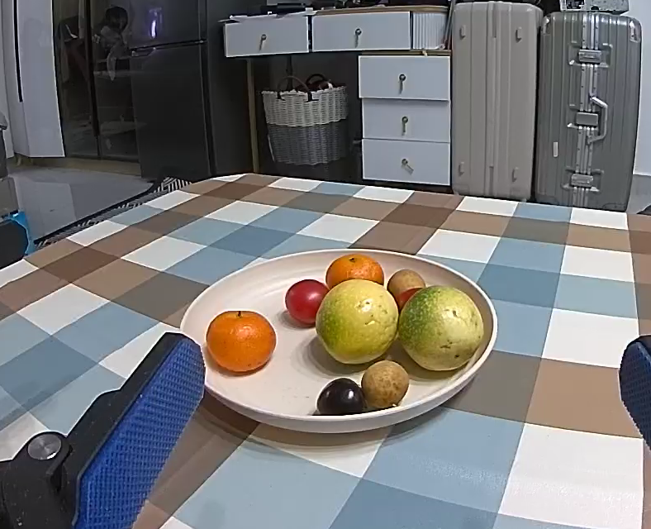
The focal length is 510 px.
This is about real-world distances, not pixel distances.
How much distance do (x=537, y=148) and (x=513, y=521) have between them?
5.395 feet

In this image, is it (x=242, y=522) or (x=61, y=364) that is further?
(x=61, y=364)

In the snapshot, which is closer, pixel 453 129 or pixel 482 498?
pixel 482 498

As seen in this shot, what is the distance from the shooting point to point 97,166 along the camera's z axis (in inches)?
108.30

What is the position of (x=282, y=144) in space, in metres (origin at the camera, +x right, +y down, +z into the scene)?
(-0.181, -0.487, 2.042)

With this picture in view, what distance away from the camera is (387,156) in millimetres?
1888

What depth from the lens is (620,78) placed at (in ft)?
4.426

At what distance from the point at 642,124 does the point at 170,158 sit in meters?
2.186

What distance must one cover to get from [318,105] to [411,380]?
5.785ft

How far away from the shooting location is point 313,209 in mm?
592

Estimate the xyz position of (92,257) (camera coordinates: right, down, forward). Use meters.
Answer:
(-0.243, -0.001, 0.488)

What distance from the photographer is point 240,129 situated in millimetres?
2330

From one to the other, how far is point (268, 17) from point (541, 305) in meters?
1.825

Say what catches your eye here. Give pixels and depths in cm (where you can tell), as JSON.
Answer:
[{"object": "checked table", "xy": [470, 495], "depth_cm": 21.0}, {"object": "dark plum", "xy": [341, 397], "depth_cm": 24.8}, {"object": "red tomato", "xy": [306, 300]}]

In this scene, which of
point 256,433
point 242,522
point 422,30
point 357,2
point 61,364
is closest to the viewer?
point 242,522

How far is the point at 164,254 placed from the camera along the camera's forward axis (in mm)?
487

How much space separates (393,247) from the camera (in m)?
0.477

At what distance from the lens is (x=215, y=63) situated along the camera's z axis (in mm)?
2085
